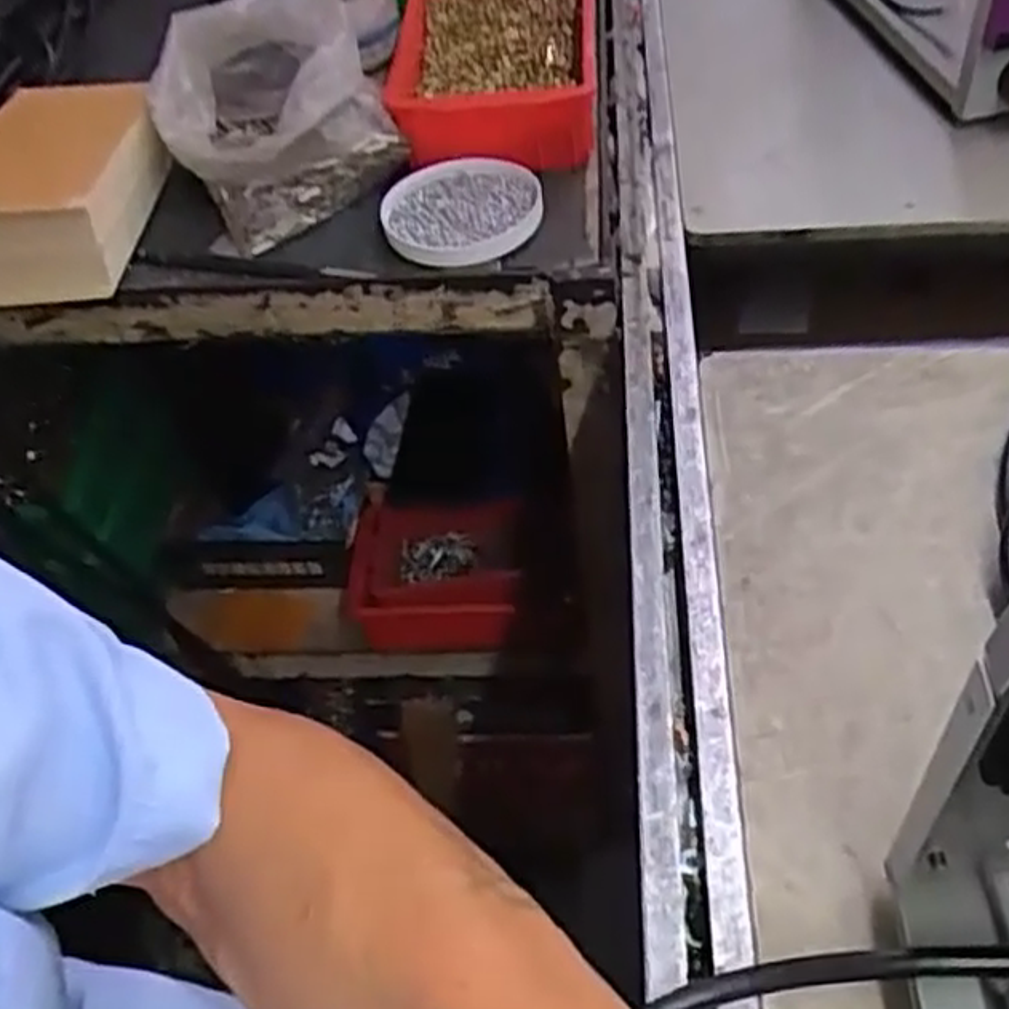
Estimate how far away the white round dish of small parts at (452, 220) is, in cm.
65.0
